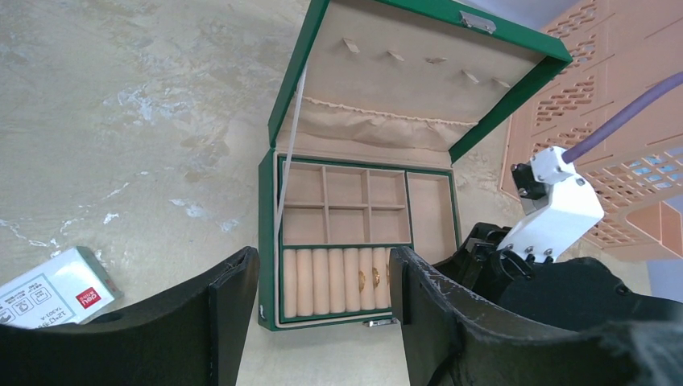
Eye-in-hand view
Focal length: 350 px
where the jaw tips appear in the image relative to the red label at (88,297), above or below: Above.
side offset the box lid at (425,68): Right: 77 mm.
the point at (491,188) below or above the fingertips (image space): Above.
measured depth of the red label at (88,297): 271 mm.
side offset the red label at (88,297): Left: 196 mm.
